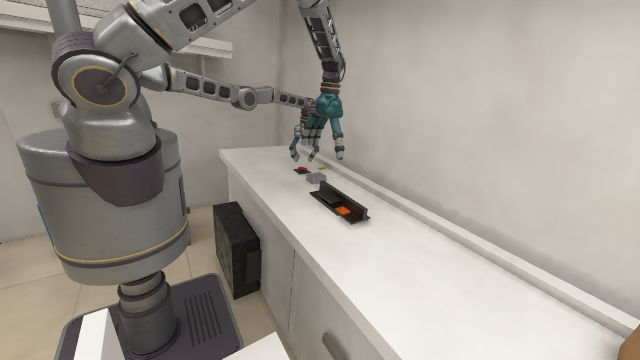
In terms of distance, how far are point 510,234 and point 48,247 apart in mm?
2970

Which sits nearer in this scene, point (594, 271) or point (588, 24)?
point (588, 24)

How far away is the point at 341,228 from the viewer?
1.044m

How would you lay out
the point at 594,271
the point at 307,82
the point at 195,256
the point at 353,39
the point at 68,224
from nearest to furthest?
the point at 68,224 → the point at 594,271 → the point at 353,39 → the point at 195,256 → the point at 307,82

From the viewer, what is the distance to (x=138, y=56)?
0.479m

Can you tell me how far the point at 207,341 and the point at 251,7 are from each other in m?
2.486

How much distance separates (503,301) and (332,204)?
73.6 cm

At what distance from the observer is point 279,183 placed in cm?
141.7

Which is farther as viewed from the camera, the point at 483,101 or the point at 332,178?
the point at 332,178

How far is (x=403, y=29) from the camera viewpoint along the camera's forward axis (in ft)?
4.149

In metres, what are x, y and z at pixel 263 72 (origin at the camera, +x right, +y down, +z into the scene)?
(-0.566, -1.077, 2.366)

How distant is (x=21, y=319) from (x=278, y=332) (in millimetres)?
1397

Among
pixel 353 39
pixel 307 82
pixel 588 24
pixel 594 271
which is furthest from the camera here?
pixel 307 82

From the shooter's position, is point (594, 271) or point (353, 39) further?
point (353, 39)

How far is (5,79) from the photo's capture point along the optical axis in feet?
4.774

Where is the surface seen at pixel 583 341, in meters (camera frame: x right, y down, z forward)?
(0.731, 0.448, 0.656)

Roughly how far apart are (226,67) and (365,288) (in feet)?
7.275

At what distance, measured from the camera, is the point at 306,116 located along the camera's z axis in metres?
1.470

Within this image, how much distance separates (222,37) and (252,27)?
11.66 inches

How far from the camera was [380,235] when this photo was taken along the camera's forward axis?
102.6cm

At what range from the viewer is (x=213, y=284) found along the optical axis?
130.2 cm

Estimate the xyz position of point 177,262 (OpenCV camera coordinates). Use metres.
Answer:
(-1.075, 0.623, 1.783)

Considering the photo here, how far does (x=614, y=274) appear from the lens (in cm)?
77.0
